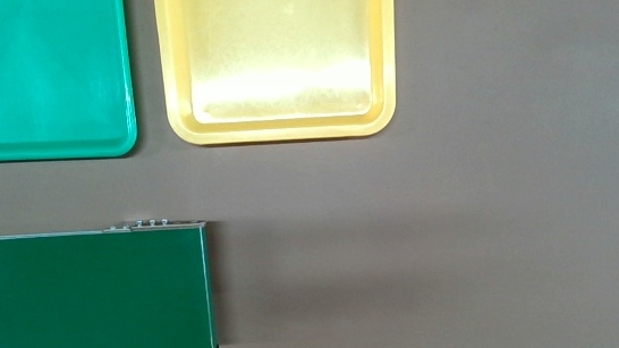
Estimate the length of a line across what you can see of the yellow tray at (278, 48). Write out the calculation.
Actual size ≈ 26.4 cm
Edge pixels: (161, 52), (393, 52)
Size in pixels = 393 − 161 = 232 px
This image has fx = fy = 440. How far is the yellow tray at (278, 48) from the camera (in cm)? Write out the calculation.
Distance = focal length × actual size ÷ size in pixels = 440 × 26.4 ÷ 232 = 50.1 cm
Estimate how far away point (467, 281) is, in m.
0.574
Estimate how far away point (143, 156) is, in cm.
54.2
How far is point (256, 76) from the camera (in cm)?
52.4
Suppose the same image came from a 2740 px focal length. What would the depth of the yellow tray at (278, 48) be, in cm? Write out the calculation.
Distance = focal length × actual size ÷ size in pixels = 2740 × 26.4 ÷ 232 = 311.8 cm
